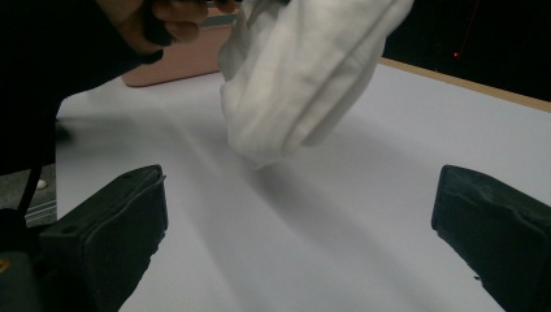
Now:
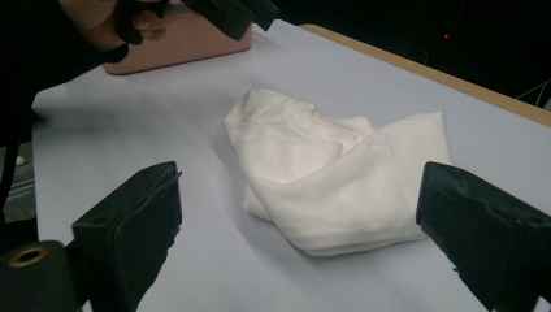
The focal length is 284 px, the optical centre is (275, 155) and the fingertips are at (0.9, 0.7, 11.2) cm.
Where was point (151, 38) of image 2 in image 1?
[181, 36]
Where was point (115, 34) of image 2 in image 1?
[142, 33]
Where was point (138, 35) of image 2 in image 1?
[166, 35]
